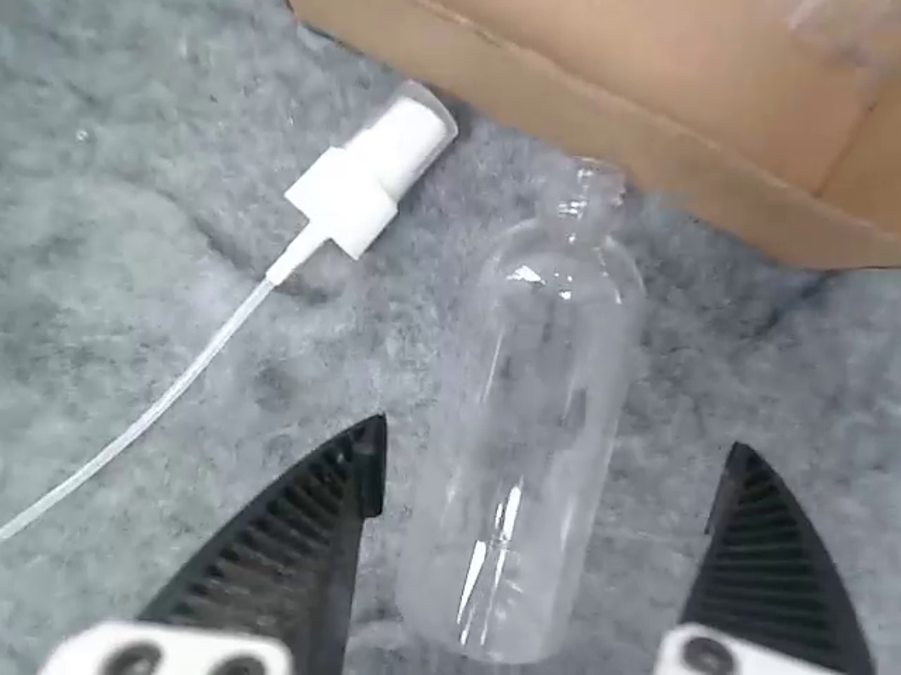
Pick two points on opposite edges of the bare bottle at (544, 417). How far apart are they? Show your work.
True size ≈ 4.9 cm
Edge pixels: (439, 392), (614, 434)
Apparent size = sqrt((614 - 439)^2 + (434 - 392)^2) = 180 px
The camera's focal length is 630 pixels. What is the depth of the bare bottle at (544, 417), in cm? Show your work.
Depth = focal length * true size / apparent size = 630 * 4.9 / 180 = 17.1 cm
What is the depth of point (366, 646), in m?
0.18
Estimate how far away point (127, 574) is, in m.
0.17
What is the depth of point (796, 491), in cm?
17.6
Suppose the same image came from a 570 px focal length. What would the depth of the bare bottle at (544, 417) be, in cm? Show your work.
Depth = focal length * true size / apparent size = 570 * 4.9 / 180 = 15.5 cm
